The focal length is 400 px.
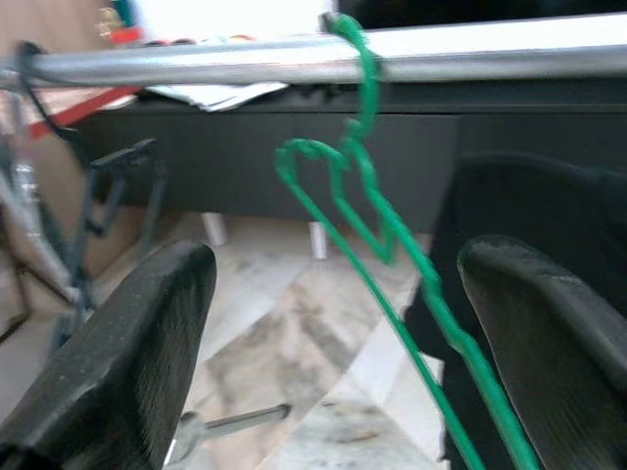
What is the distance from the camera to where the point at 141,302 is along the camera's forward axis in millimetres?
67

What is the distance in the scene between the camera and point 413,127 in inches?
34.19

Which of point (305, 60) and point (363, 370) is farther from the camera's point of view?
point (363, 370)

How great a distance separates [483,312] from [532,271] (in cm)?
2.0

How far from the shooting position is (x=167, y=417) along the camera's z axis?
7.0cm

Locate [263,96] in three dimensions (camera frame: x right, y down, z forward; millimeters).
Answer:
(-135, -342, 980)

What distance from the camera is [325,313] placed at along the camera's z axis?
3.749 feet

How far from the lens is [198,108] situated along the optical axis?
98.1 cm

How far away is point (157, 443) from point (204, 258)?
3.9 centimetres

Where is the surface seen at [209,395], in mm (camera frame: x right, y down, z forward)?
(-264, 386, 965)

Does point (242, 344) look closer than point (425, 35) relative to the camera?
No

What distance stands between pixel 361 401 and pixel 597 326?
94.1cm

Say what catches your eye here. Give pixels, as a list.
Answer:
- green hanger (393, 236)

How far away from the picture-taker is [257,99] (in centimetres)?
97.0

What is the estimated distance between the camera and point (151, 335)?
0.06m

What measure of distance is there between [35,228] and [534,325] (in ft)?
1.25

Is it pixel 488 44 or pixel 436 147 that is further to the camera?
pixel 436 147

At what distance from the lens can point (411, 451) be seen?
2.728ft
